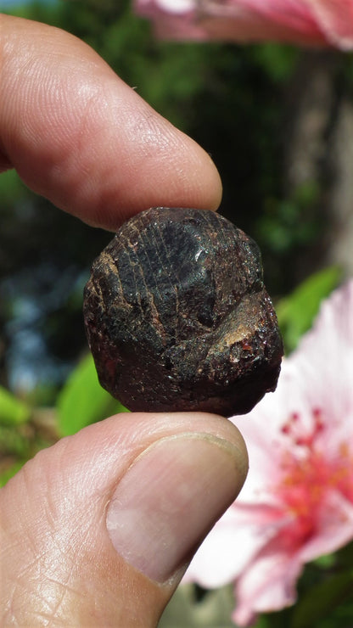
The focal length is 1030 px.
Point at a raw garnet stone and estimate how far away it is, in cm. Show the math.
Position in the image: (182, 316)
Endpoints: (137, 215), (228, 414)
Size in pixels = √((228 − 137)² + (414 − 215)²) = 219 px
Actual size ≈ 2.6 cm
Depth = focal length × actual size / size in pixels = 1030 × 2.6 / 219 = 12.2 cm
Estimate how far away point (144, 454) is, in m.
0.118
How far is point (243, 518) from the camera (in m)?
0.140
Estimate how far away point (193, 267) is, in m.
0.121
